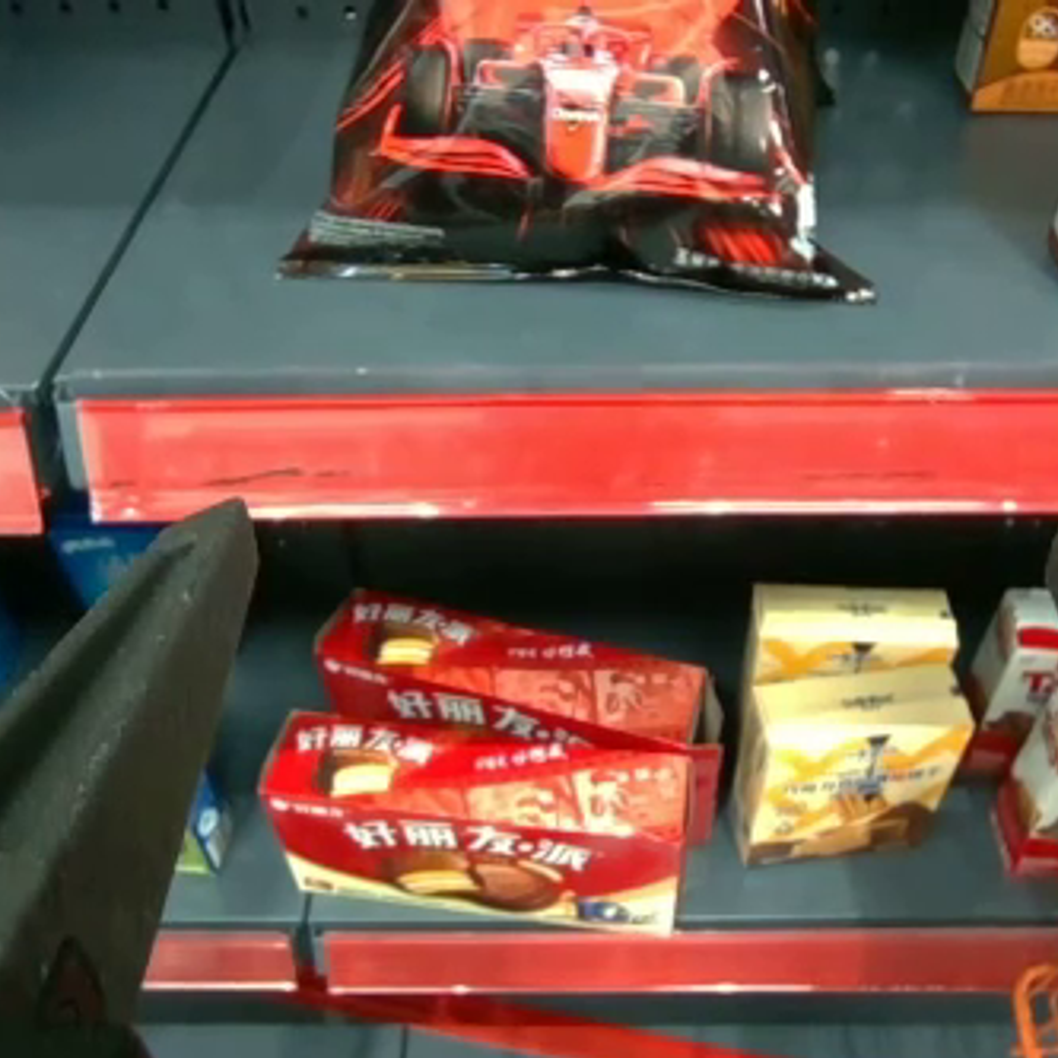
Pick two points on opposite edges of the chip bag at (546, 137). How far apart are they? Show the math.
True size ~ 16.7 cm
Opposite edges: (338, 128), (811, 150)
Size in the image = sqrt((811 - 338)**2 + (150 - 128)**2) = 474 px
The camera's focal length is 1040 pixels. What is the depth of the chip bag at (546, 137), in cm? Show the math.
Depth = focal length * true size / size in the image = 1040 * 16.7 / 474 = 36.6 cm
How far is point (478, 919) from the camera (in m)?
0.663
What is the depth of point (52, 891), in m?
0.075
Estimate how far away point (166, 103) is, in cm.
48.7
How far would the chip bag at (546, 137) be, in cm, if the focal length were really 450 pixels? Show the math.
Depth = focal length * true size / size in the image = 450 * 16.7 / 474 = 15.9 cm
